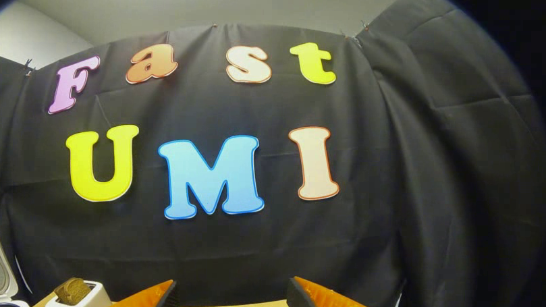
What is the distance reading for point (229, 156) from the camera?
0.737 meters

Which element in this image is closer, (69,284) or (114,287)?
(69,284)

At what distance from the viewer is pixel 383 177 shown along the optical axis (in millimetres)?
829

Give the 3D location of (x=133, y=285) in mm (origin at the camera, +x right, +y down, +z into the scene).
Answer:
(-498, 541, 530)

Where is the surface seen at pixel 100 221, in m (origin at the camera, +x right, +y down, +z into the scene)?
(-0.615, 0.256, 0.562)

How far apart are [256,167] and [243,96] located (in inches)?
12.43

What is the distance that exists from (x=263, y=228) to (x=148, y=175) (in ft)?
1.489

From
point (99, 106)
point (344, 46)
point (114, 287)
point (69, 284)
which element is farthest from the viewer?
point (344, 46)

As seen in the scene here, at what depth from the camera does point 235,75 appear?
0.830 meters

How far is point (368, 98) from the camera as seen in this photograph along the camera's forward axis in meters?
0.922

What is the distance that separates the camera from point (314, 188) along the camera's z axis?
2.516ft

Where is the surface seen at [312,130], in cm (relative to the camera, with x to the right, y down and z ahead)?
(15.2, -10.3, 82.6)

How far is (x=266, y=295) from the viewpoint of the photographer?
0.632 m

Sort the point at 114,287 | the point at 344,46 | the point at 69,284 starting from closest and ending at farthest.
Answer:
the point at 69,284 < the point at 114,287 < the point at 344,46

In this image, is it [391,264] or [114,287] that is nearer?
[114,287]

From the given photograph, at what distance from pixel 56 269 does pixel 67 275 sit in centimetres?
6.2

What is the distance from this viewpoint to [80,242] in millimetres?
511

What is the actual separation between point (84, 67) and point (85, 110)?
0.296m

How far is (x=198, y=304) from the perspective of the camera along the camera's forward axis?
0.572 meters

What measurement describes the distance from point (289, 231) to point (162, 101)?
71.9 cm

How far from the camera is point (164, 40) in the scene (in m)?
0.804

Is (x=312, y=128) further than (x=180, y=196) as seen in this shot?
Yes

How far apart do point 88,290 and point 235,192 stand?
598 millimetres
